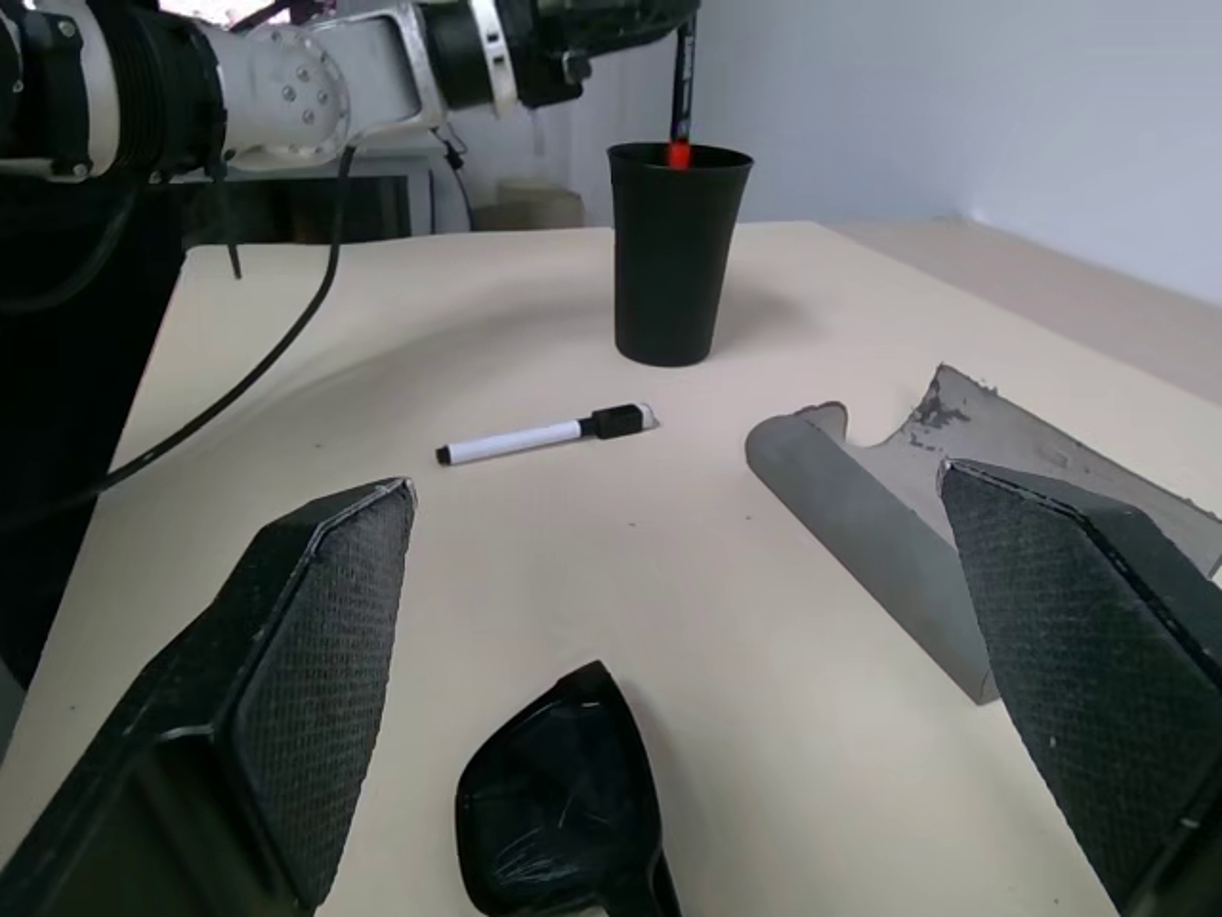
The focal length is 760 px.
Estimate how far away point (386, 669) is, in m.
0.088
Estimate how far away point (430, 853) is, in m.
0.194
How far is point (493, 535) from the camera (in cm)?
30.7
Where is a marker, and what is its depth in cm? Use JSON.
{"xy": [634, 419], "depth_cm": 38.0}
